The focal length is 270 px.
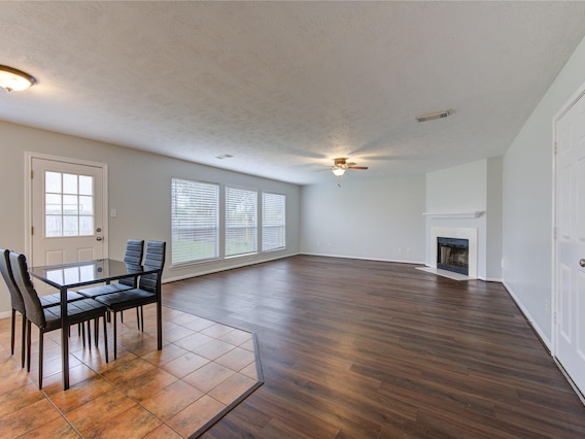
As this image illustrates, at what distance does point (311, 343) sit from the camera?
2.74 meters

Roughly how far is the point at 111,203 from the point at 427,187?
704 centimetres

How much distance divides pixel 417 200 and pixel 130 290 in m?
6.95

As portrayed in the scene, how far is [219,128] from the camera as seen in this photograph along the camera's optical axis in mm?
3570

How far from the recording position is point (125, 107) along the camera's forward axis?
9.60ft

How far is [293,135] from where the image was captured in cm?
385

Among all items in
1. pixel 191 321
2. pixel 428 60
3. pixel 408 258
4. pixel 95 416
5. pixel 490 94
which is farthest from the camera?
pixel 408 258

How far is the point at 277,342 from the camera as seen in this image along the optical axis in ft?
9.07

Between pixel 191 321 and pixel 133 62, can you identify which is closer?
pixel 133 62

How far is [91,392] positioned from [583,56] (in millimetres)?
4220

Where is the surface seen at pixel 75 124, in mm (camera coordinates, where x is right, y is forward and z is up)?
(-2796, 3450, 1227)

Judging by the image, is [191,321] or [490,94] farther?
[191,321]

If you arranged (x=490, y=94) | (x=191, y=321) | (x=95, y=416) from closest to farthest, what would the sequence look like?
(x=95, y=416), (x=490, y=94), (x=191, y=321)

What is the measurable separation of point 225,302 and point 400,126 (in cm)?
350

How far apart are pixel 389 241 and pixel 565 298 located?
5.69 meters

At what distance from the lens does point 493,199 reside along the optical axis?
5267mm

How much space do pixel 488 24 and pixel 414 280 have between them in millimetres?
4679

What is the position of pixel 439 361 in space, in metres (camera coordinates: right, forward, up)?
(1.30, 2.39, -1.26)

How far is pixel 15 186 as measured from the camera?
3.46m

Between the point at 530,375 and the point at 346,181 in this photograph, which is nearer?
the point at 530,375

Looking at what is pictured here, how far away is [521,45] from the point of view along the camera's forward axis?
1.88 metres

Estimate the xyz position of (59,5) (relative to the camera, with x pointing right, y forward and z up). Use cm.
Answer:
(-133, 152, 121)

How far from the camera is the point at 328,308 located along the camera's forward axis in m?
3.81
